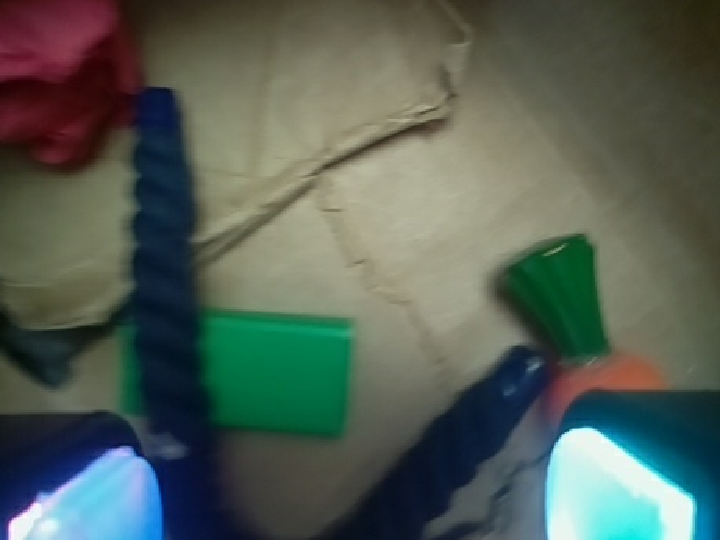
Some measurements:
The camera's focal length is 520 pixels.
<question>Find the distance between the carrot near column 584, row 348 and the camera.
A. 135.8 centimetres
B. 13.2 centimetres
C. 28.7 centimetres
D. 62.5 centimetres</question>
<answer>B</answer>
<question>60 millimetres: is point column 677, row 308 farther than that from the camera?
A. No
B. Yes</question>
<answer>B</answer>
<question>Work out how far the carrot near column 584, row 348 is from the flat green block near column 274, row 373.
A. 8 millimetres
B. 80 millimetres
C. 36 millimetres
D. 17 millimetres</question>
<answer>B</answer>
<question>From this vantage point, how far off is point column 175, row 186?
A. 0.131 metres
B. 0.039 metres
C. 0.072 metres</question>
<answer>A</answer>
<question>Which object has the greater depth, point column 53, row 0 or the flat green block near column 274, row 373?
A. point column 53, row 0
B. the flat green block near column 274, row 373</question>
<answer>B</answer>
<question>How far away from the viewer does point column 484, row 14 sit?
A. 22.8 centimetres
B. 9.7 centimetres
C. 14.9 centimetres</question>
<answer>C</answer>
